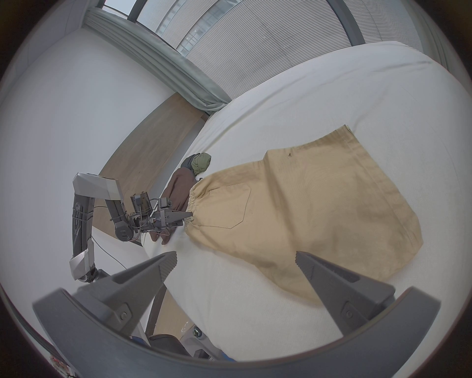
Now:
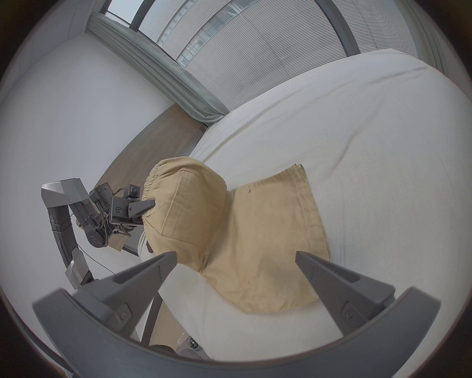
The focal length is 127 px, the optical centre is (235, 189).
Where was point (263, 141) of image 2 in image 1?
[268, 125]
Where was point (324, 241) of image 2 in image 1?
[336, 220]
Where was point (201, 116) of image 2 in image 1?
[203, 105]
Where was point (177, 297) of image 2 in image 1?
[182, 284]
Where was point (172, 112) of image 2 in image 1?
[173, 101]
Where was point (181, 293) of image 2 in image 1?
[186, 280]
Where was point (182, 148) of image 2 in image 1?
[184, 137]
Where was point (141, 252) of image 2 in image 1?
[145, 243]
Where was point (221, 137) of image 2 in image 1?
[224, 124]
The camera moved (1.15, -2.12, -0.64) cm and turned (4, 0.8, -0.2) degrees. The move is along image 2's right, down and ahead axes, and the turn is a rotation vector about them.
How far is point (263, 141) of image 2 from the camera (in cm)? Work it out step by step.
Same point in image 1: (268, 125)
Lens distortion: too large to triangulate
Depth ≈ 42.9 cm
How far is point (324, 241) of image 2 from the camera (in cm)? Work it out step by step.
Same point in image 1: (336, 220)
Lens distortion: too large to triangulate
Depth ≈ 15.6 cm
